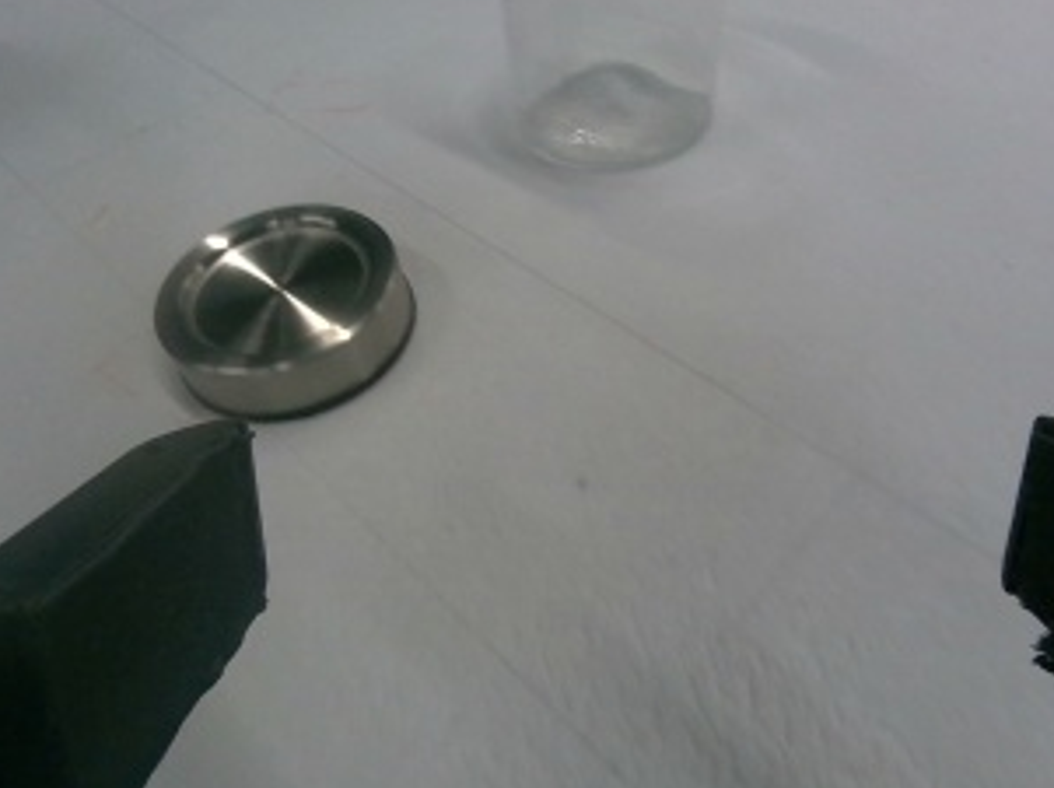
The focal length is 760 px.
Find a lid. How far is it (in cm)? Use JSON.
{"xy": [288, 306], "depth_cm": 21.9}
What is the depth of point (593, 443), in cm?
20.3
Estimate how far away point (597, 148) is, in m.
0.278
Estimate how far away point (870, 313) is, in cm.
22.2
